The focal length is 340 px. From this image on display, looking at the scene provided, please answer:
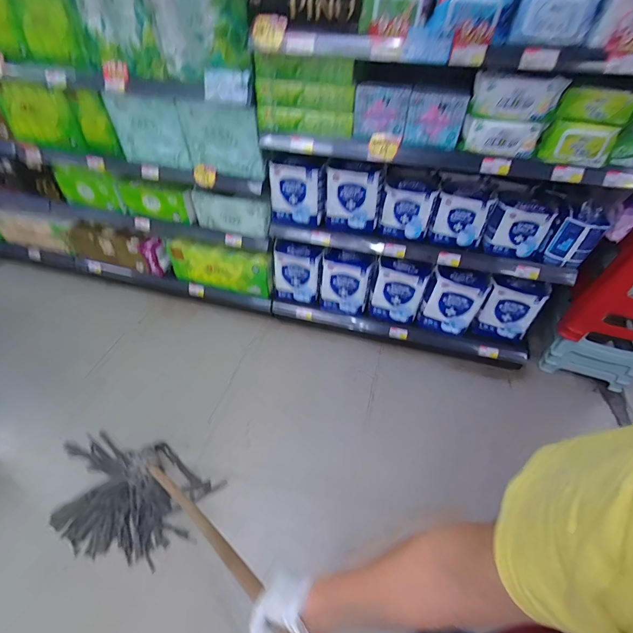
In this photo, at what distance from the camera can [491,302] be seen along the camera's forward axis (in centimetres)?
165.4

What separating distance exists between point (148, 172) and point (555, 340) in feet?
7.301

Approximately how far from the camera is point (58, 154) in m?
1.679

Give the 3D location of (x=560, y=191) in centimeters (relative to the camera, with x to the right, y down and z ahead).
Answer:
(114.2, -58.6, 158.7)

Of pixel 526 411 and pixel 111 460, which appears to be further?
pixel 526 411

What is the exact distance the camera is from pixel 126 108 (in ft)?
4.599

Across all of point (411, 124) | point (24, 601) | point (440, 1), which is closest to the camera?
point (440, 1)

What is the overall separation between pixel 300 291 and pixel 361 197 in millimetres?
576

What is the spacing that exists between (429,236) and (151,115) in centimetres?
126.5

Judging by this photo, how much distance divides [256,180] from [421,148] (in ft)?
2.200

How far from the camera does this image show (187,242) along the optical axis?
178.3 centimetres

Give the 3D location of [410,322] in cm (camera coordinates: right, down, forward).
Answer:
(48.6, 3.4, 174.6)

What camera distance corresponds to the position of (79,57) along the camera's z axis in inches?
52.03

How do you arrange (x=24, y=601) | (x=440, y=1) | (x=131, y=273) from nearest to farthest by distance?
(x=440, y=1) < (x=24, y=601) < (x=131, y=273)

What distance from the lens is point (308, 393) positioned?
1.877m

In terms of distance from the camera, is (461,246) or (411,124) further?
(461,246)

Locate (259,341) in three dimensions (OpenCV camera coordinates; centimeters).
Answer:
(-32.3, 14.2, 192.8)

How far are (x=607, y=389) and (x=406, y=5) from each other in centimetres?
208.2

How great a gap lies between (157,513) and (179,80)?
5.222 ft

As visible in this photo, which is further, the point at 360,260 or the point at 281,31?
the point at 360,260

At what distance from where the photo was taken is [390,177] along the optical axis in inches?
61.85

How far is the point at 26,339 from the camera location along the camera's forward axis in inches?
78.77

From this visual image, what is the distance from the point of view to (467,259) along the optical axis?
1463mm
